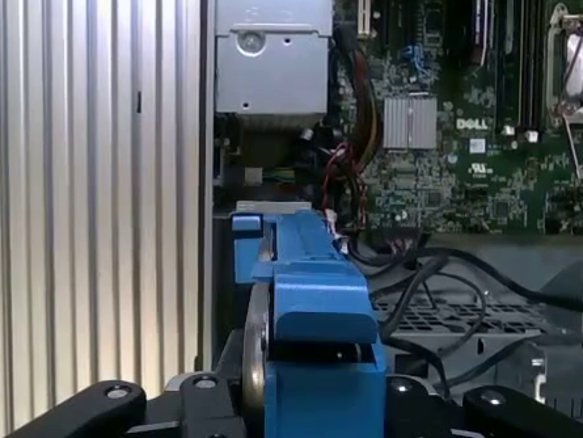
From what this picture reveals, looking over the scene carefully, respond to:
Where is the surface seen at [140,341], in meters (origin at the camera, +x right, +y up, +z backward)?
(-0.133, -0.107, -0.452)

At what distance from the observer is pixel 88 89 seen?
0.43 metres

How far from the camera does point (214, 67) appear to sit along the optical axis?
282 millimetres

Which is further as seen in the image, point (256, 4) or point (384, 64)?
point (384, 64)

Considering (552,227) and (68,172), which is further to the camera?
(552,227)

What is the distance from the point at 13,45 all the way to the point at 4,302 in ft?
0.73

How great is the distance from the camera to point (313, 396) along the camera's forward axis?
0.349 ft

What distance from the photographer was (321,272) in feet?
0.40

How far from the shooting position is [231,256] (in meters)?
0.31

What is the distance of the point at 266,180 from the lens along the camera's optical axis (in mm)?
365

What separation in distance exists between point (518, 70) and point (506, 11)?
0.05 m

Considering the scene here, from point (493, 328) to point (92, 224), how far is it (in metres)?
0.33

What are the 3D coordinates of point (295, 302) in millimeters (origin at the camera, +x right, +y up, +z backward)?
(1, -17, -110)

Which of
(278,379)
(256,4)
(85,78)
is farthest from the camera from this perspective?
(85,78)

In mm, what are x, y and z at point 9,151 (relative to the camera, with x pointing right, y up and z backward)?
(-242, 58, -425)

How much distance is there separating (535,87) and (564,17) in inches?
2.63

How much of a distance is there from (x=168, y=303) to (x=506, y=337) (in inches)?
10.51

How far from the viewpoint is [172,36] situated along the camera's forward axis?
1.421 ft

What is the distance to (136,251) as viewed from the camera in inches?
17.54

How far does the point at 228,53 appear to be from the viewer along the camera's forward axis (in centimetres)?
28.2

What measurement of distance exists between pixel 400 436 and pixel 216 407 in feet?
0.12

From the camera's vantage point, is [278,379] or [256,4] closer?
[278,379]

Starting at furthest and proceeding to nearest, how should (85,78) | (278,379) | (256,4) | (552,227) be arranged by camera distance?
(552,227) > (85,78) > (256,4) > (278,379)
